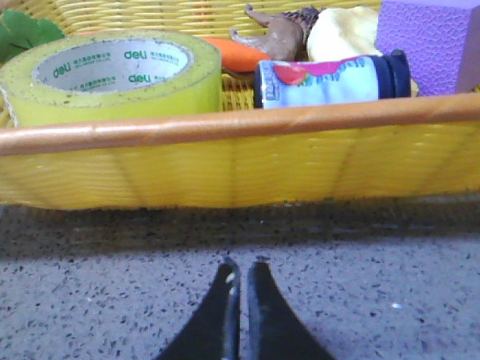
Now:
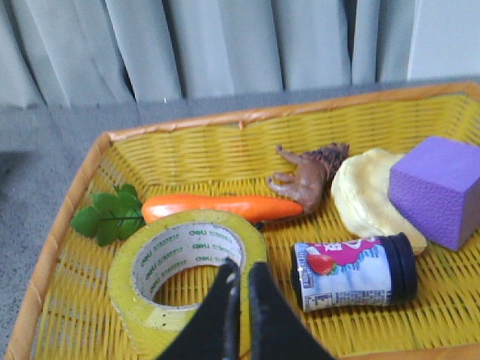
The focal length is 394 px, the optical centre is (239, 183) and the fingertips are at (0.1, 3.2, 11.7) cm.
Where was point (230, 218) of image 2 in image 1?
[179, 36]
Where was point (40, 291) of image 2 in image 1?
out of view
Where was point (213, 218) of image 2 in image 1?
[157, 36]
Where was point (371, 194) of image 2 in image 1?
[355, 39]
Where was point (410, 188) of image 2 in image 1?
[404, 22]
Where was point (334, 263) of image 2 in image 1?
[308, 73]
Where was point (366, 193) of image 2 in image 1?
[350, 38]
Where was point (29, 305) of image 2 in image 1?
out of view
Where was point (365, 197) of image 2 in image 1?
[349, 40]
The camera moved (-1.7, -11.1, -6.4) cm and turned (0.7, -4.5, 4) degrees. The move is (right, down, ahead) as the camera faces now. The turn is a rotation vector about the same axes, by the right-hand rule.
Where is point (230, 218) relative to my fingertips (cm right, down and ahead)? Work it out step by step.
Same point in image 1: (179, 36)
Lens distortion: small
Corrected for the turn = (179, 36) rotated by (-0.7, 4.5, -4) degrees = (201, 46)
Shift in y = 46 − 218 = -172 px
Pixels from centre = 46 − 183 = -137 px
Depth = (focal length × move down − pixels from centre × move ahead) / shift = (394 × (-11.1) − (-137) × (-6.4)) / (-172) = (-4373.4 − 876.8) / (-172) = -5250.2 / (-172) = 30.5 cm
Right of the camera = (x − centre x) × depth / focal length = (230 − 239) × 30.5 / 394 = -0.7 cm
Down from the camera = (y − centre y) × depth / focal length = (218 − 183) × 30.5 / 394 = 2.7 cm
From the fingertips = (right, down, depth) − fingertips = (-0.7, 2.7, 30.5) − (0.1, 3.2, 11.7) = (-0.8, -0.5, 18.8) cm
Between the fingers? no
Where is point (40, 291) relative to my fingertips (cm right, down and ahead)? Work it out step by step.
Same point in image 1: out of view, so can't triangulate
Estimated depth ≈ 26.6 cm
Right of the camera ≈ -13.3 cm
Down from the camera ≈ 7.2 cm
From the fingertips = (right, down, depth) − fingertips = (-13.3, 7.2, 26.6) − (0.1, 3.2, 11.7) = (-13.4, 4.0, 14.9) cm
Between the fingers? no
